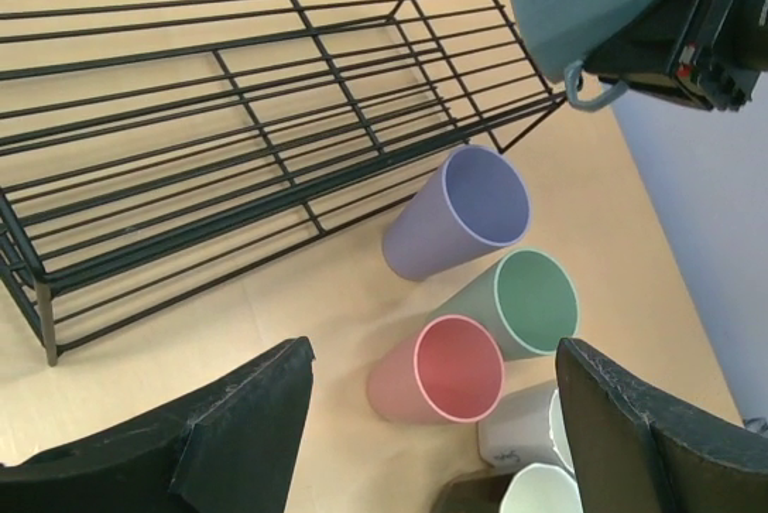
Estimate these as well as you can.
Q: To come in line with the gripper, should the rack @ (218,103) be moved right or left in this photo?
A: right
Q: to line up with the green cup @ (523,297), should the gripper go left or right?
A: right
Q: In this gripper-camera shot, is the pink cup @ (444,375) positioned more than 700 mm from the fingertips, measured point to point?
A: nope
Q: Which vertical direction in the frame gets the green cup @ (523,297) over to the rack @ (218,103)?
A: up
